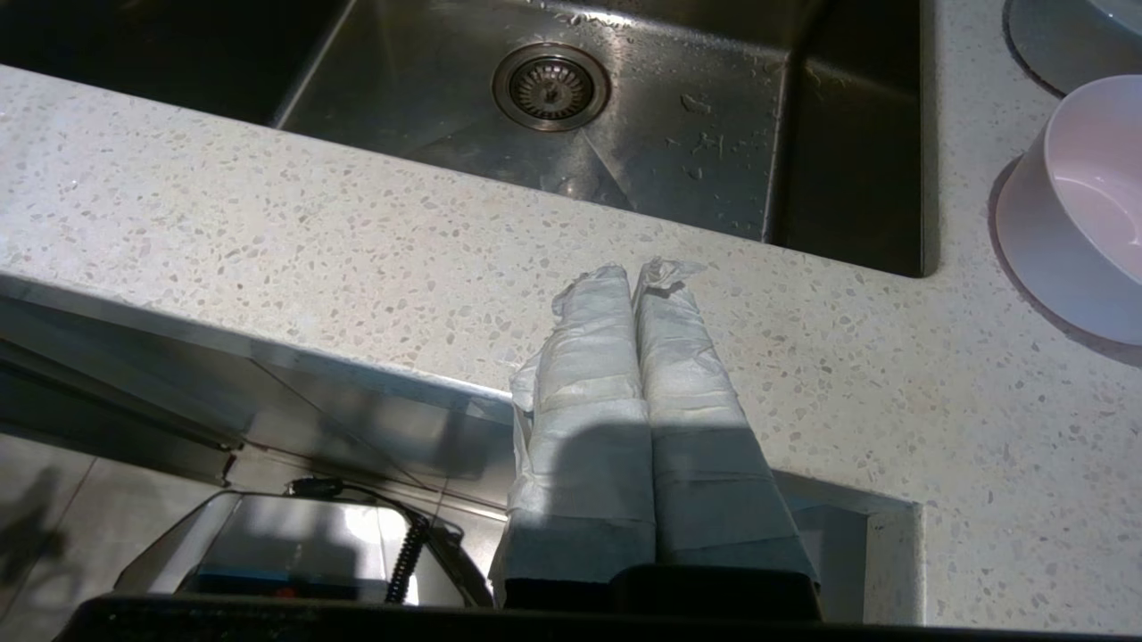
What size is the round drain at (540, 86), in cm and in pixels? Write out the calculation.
Real size ≈ 11.3 cm
Endpoints: (492, 86), (608, 86)
Size in the image = 608 − 492 = 116 px
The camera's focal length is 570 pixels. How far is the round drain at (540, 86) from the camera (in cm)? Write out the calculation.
Depth = focal length × real size ÷ size in the image = 570 × 11.3 ÷ 116 = 55.5 cm
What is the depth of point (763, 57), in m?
0.58
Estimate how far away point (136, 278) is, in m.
0.23
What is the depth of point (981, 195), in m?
0.27
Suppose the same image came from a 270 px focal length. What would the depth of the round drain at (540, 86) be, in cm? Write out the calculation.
Depth = focal length × real size ÷ size in the image = 270 × 11.3 ÷ 116 = 26.3 cm
